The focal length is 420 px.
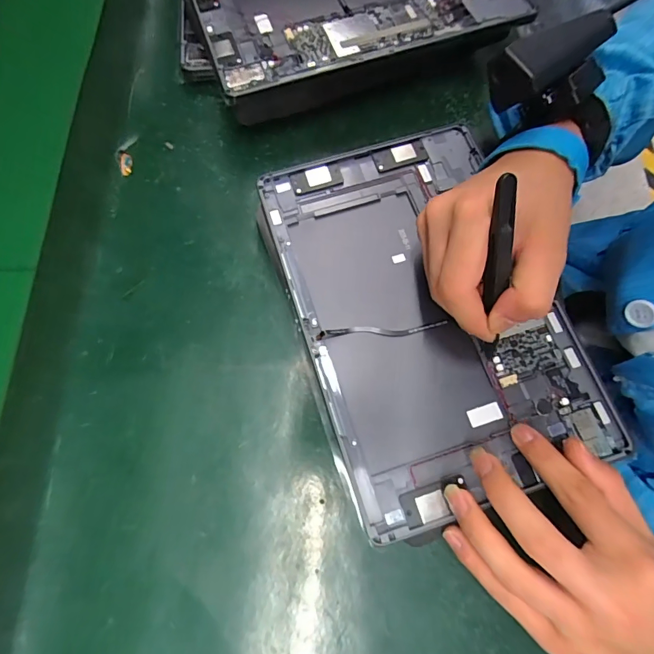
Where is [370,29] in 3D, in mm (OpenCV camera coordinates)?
(34, -235, 329)

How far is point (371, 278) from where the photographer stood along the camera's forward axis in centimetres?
28.8

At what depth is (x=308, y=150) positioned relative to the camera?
0.355 metres

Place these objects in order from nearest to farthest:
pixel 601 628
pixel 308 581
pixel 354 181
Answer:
pixel 601 628
pixel 308 581
pixel 354 181

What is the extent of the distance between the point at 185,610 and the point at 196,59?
16.14 inches

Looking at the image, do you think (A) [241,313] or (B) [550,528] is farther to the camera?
(A) [241,313]

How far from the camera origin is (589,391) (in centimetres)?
26.1

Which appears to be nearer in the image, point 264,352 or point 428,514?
point 428,514

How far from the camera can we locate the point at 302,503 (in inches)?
10.49

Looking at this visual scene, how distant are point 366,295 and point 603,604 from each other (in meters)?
0.201

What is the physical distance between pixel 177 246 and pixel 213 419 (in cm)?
13.5

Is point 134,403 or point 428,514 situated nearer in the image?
point 428,514

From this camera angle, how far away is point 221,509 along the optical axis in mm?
263

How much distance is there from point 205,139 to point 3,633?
358mm

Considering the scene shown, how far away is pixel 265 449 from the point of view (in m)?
0.275

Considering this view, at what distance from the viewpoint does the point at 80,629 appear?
240 mm

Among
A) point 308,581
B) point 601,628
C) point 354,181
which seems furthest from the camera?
point 354,181

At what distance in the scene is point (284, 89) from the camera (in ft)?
1.023

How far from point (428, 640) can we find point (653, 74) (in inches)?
14.05

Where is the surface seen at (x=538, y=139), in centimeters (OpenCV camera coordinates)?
(12.4, -11.0, 24.4)

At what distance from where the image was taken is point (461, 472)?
0.815 ft

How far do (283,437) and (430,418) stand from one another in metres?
0.097

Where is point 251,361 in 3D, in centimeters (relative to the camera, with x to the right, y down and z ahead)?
(-5.3, 2.4, 29.3)
